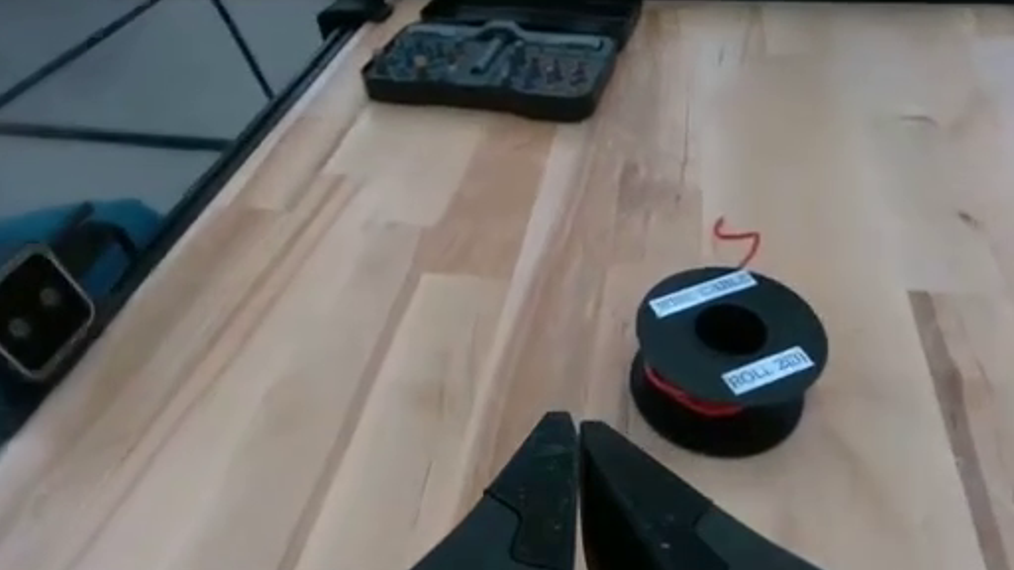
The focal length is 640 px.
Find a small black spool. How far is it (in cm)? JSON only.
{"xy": [729, 361], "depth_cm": 22.0}
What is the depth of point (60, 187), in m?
1.776
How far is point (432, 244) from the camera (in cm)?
32.5
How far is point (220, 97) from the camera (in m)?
2.056
